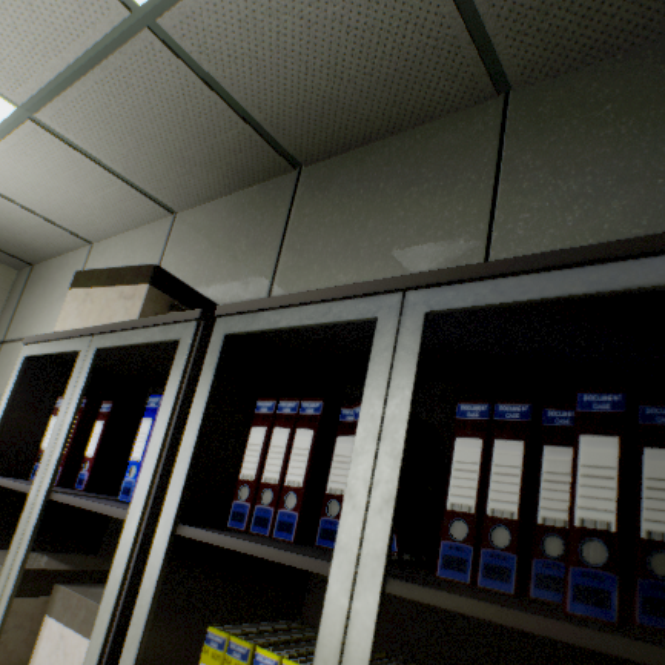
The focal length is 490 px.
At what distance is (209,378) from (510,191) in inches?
44.0

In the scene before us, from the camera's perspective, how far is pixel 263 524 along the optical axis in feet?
3.63

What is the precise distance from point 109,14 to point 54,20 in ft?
0.79

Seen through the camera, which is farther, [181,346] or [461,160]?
[461,160]

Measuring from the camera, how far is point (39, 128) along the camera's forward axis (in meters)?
2.62

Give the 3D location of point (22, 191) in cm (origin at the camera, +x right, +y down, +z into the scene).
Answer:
(-182, -81, 323)

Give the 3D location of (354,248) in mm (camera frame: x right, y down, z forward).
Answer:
(95, -319, 1969)

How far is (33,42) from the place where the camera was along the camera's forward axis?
83.5 inches

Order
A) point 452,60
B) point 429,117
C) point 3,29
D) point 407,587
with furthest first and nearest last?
point 3,29
point 429,117
point 452,60
point 407,587

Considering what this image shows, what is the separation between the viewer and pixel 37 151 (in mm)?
2802

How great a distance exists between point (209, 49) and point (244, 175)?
2.25 feet

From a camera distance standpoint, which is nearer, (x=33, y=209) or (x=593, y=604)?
(x=593, y=604)

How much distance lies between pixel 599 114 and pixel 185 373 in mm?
1428

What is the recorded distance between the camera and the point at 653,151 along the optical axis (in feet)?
4.40

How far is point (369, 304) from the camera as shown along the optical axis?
0.94 meters

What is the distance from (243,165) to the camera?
250cm

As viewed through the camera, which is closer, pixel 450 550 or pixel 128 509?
pixel 450 550

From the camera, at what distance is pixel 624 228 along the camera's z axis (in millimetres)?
1303

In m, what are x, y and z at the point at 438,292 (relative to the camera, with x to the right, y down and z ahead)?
(0.19, -0.07, 0.84)

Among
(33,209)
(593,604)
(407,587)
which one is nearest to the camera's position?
(593,604)

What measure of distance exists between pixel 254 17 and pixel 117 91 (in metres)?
0.79

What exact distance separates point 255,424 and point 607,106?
55.2 inches

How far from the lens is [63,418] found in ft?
5.09
